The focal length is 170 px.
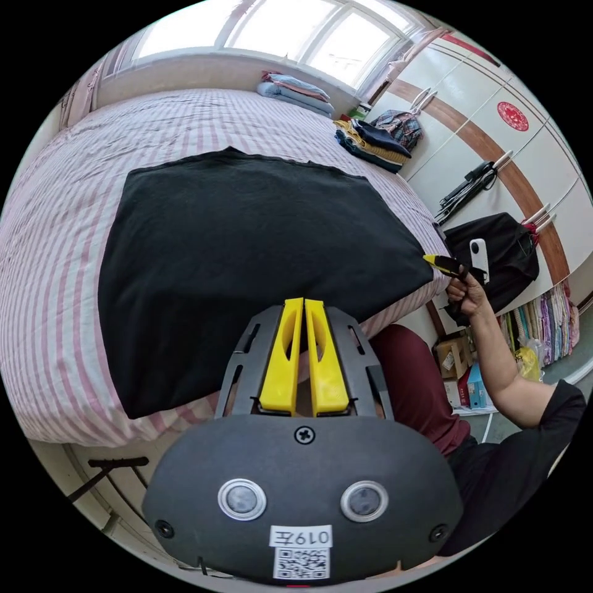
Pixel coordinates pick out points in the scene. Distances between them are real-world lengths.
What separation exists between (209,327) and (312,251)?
23.3 centimetres

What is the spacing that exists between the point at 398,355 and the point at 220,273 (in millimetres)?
480

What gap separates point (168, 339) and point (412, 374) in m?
0.55

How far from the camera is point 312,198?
42.3 centimetres

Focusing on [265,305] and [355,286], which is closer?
[265,305]

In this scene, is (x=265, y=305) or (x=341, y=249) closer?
(x=265, y=305)

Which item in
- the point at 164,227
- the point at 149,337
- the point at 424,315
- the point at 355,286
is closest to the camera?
the point at 149,337

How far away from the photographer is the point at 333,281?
32.2 cm

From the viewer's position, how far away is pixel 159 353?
17.7 centimetres

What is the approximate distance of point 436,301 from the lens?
2030 mm

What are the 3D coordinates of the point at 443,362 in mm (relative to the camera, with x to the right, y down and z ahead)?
(1947, 836, 1786)

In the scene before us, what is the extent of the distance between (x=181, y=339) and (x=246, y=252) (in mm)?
169

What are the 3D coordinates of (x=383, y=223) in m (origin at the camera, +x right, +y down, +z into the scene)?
(0.288, -0.261, 0.521)

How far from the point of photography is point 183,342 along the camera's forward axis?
0.635ft

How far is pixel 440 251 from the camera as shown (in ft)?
2.53

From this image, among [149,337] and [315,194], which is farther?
[315,194]

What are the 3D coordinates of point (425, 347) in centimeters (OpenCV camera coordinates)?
(38.0, 14.2, 43.3)

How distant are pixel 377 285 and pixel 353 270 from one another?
6.7cm

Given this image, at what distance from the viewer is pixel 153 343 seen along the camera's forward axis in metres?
0.17

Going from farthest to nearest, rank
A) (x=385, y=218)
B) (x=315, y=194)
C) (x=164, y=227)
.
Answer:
(x=385, y=218) > (x=315, y=194) > (x=164, y=227)

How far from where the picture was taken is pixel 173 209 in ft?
0.84

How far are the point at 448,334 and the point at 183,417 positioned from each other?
2.94 meters

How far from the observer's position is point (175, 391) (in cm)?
17.5
